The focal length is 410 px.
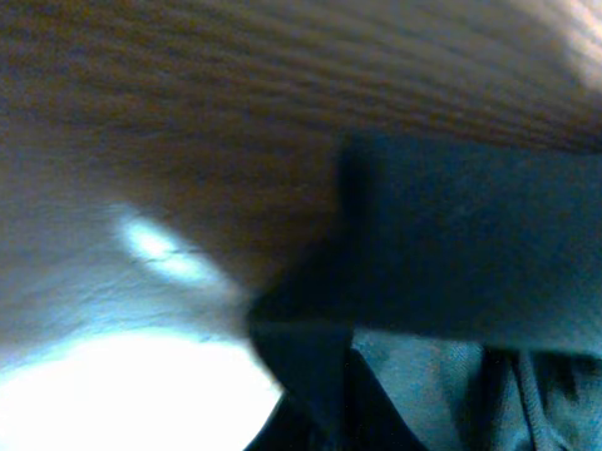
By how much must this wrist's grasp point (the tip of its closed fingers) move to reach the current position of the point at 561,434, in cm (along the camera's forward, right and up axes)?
(1.8, 7.0, -2.8)

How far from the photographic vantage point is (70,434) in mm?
84

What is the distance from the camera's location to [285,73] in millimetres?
63

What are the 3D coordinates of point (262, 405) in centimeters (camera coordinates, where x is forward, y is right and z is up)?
(11.1, -1.0, -4.9)

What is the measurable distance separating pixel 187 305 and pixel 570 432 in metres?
0.116

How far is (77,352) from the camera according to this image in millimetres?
74

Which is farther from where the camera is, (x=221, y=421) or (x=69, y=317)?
(x=221, y=421)

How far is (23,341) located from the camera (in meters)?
0.067

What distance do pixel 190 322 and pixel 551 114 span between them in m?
0.102

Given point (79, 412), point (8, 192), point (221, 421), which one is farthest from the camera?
point (221, 421)

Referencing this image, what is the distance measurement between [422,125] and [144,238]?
2.23 inches

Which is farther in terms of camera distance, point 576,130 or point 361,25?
point 576,130

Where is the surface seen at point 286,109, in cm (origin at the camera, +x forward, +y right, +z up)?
(6.6, -0.2, 1.9)

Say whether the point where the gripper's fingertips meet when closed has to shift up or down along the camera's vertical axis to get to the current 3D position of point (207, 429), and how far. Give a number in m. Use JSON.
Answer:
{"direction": "down", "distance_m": 0.018}

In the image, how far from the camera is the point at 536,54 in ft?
0.283

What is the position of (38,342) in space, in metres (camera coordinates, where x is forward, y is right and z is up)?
(0.069, -0.042, -0.019)

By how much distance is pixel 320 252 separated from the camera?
0.088 metres

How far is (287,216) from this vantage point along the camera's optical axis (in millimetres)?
78

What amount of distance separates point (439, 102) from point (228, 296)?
0.058 metres

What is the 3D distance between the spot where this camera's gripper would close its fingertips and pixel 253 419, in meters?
0.033

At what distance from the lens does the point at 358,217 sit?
86 mm

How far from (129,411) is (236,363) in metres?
0.024

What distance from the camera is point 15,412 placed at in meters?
0.075

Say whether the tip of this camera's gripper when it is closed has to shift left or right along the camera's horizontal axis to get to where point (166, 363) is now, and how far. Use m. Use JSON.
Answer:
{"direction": "left", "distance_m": 0.034}

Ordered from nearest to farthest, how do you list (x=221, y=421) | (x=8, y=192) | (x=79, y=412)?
(x=8, y=192) < (x=79, y=412) < (x=221, y=421)

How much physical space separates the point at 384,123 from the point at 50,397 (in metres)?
0.079
